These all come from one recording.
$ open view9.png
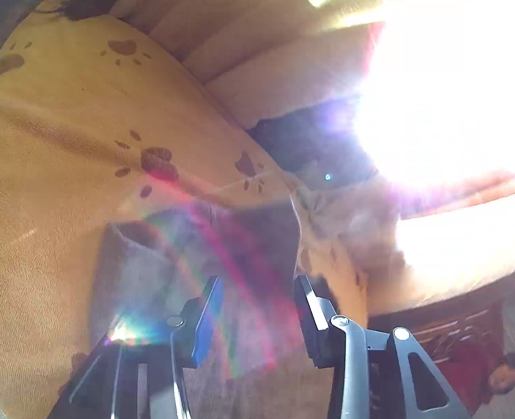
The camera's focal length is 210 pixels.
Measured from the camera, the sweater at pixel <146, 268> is 5 in away.
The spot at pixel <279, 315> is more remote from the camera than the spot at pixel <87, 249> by 4 in.
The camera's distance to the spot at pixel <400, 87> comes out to 8 in.
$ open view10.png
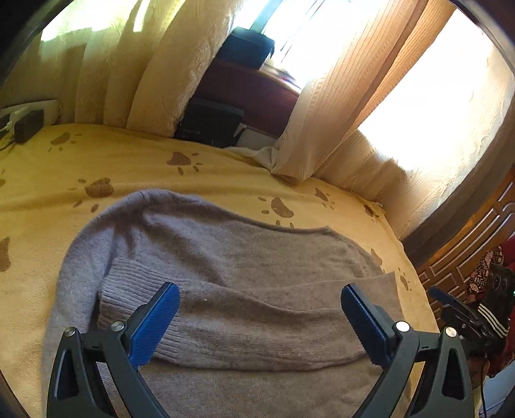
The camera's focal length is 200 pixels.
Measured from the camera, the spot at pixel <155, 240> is 7 in away.
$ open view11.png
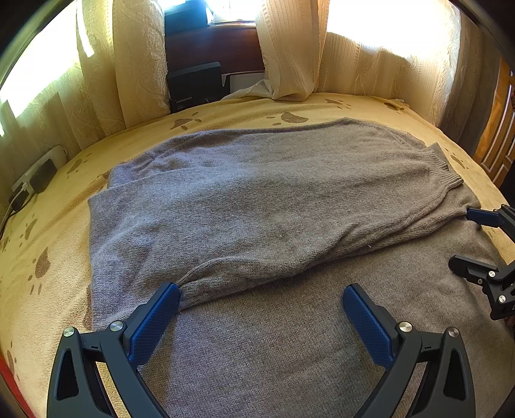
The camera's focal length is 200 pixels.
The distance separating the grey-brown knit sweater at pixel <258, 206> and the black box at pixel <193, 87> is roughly 12 in.
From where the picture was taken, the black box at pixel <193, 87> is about 11 in away.
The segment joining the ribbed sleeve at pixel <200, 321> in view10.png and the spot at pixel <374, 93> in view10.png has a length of 16 in.
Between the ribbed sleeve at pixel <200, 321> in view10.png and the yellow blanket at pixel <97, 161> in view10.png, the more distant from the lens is the yellow blanket.
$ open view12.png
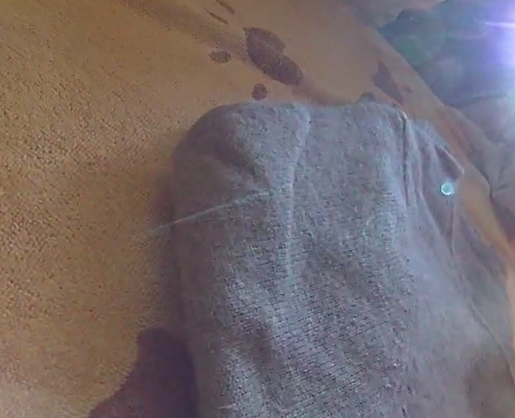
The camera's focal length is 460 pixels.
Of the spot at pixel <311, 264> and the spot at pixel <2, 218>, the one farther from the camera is the spot at pixel <311, 264>.
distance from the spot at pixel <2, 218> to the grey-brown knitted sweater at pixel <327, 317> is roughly 4 in
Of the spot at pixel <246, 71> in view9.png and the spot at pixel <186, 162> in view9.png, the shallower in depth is the spot at pixel <186, 162> in view9.png.
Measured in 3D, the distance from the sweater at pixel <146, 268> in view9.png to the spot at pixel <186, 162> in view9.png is 4 in.
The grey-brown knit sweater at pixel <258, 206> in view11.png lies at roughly 5 in from the camera.
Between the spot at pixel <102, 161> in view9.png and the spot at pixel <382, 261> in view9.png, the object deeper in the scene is the spot at pixel <382, 261> in view9.png.
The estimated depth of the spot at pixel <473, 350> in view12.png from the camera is 8 in.
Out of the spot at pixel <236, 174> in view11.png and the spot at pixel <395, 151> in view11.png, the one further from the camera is the spot at pixel <395, 151> in view11.png.
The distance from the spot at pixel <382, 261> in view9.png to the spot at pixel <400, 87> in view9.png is 22 in.
